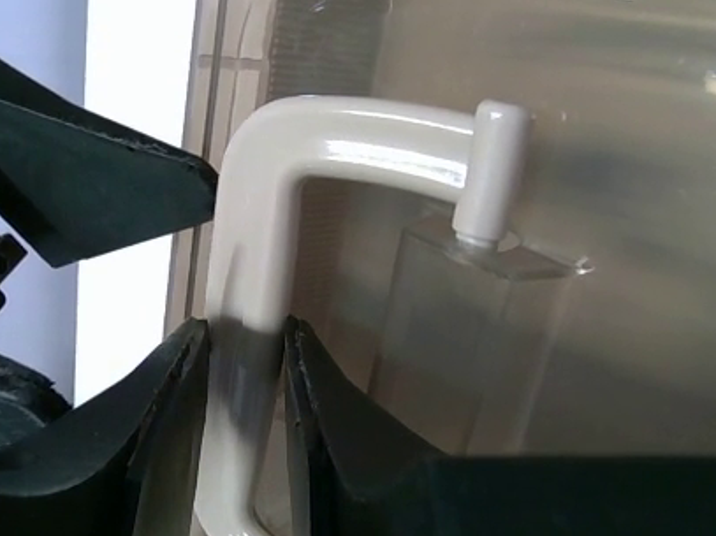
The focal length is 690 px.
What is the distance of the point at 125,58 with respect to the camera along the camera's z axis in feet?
2.006

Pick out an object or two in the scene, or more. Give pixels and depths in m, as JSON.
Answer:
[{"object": "curved pale plastic handle", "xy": [250, 264], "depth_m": 0.136}]

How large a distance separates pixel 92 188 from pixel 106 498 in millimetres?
109

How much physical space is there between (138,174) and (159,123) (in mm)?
459

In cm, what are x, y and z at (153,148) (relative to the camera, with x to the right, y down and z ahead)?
(-4.5, -2.6, 14.6)

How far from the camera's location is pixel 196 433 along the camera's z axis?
0.450 ft

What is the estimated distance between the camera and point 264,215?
133 mm

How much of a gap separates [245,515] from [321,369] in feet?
0.205

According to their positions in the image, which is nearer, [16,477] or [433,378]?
[16,477]

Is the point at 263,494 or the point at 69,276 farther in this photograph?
the point at 69,276

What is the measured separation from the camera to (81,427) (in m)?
0.083

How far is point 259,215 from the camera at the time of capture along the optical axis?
0.133 meters

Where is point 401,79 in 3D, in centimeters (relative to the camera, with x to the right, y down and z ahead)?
(1.3, -5.8, 21.5)

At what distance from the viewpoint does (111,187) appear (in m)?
0.156

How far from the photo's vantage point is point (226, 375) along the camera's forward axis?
14.5 cm

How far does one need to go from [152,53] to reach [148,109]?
4.8cm

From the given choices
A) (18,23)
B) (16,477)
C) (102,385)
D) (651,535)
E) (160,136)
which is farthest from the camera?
(102,385)

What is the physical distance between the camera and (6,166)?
0.163m
